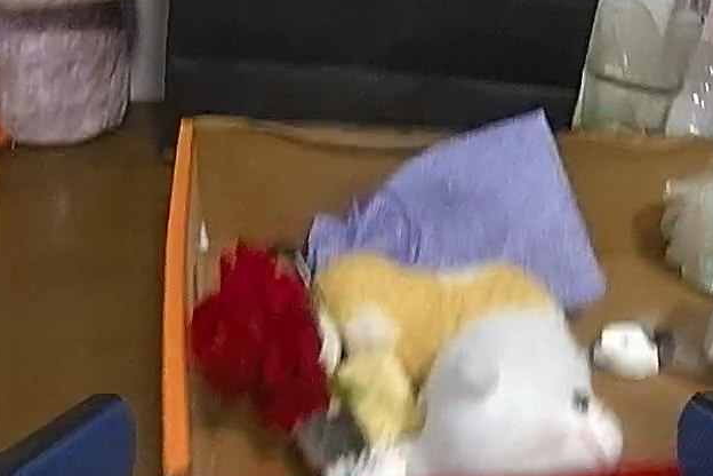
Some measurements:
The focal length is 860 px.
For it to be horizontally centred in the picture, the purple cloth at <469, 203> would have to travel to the left.
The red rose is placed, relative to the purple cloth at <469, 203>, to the left in this shot.
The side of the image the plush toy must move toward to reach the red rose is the left.
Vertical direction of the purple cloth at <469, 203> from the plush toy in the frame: up
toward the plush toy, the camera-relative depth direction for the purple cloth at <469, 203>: closer
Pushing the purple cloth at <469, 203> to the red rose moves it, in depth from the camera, closer
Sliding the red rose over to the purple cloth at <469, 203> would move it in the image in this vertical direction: up.
